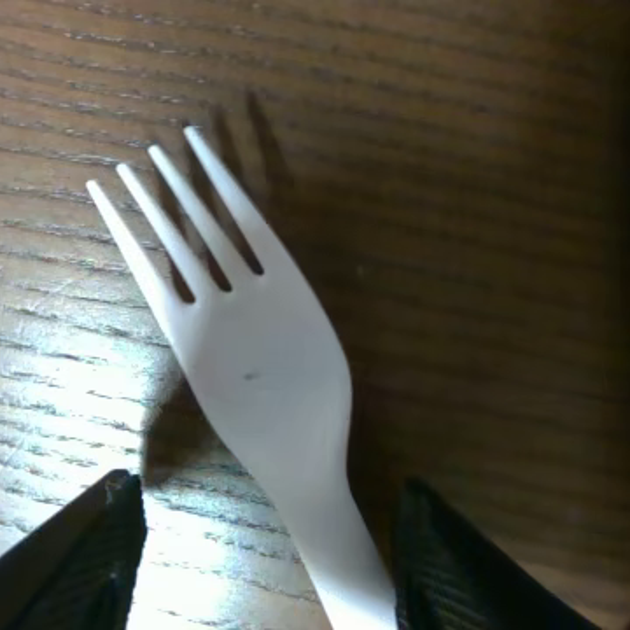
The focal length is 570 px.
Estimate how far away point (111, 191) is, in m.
0.092
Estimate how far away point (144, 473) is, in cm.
10.4
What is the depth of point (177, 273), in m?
0.094
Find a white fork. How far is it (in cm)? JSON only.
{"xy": [252, 335], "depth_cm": 9.5}
